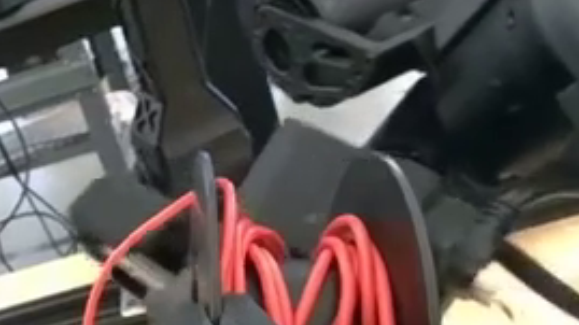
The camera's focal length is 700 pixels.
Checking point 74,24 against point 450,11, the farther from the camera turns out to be point 74,24.
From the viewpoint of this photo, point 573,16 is 0.19 metres away.
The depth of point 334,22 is 0.26 metres.
